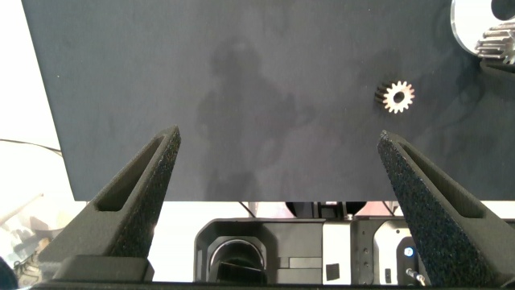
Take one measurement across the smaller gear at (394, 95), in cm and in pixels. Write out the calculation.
True size ≈ 4.1 cm
Opposite edges: (393, 81), (397, 111)
Size in pixels = √((397 - 393)² + (111 - 81)²) = 30 px
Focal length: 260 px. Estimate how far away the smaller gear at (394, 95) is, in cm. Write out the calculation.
Distance from the camera = focal length × true size / size in pixels = 260 × 4.1 / 30 = 35.5 cm
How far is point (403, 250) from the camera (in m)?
0.503
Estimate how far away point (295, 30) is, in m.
0.330
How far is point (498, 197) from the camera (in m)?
0.432
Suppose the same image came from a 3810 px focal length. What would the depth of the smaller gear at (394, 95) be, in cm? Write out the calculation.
Distance from the camera = focal length × true size / size in pixels = 3810 × 4.1 / 30 = 520.7 cm
